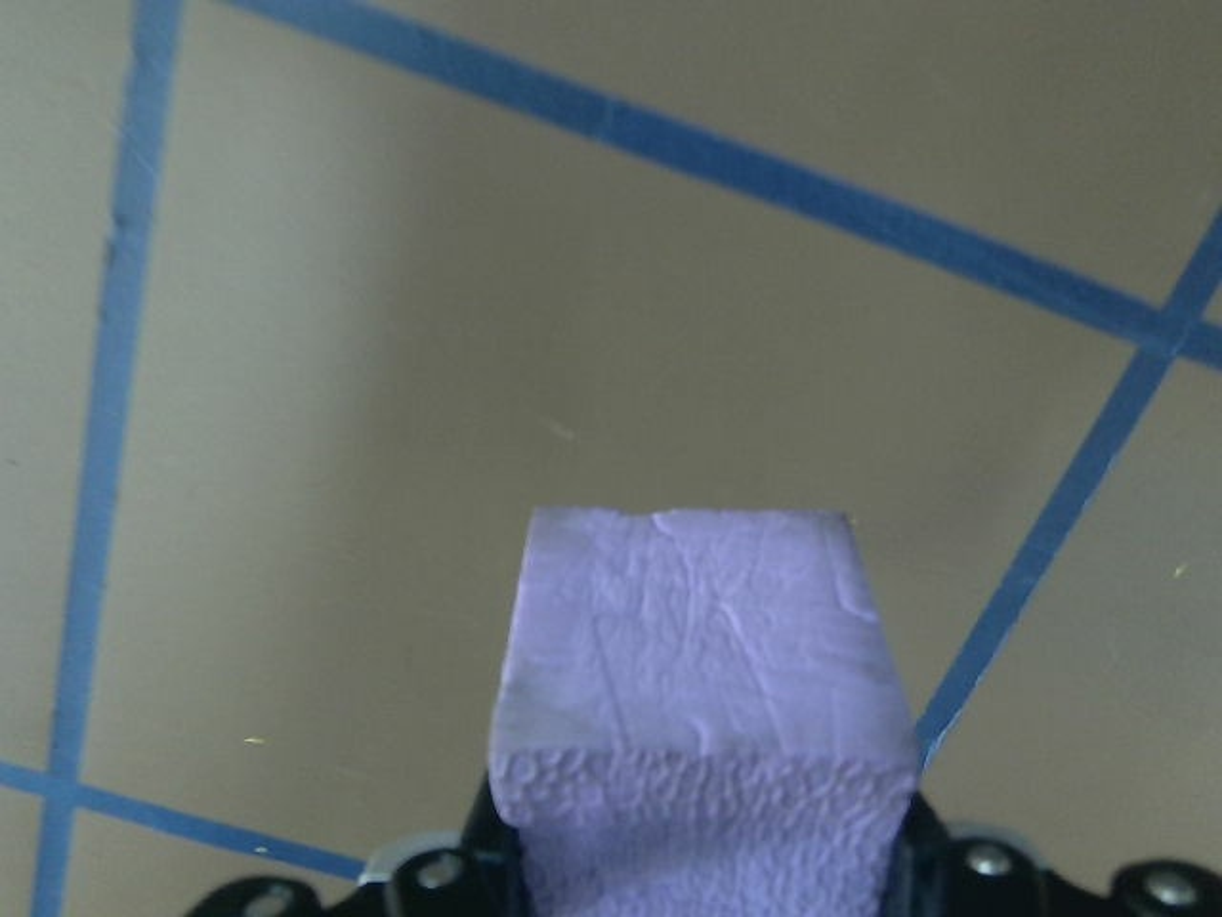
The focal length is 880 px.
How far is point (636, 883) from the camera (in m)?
0.124
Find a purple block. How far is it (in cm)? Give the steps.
Position in the image: (707, 746)
Edges: (495, 712), (907, 712)
Size in pixels = 907 − 495 = 412 px
Real size ≈ 5.7 cm
Distance = focal length × real size ÷ size in pixels = 880 × 5.7 ÷ 412 = 12.2 cm
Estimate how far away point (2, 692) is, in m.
0.261
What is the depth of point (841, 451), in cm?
22.6
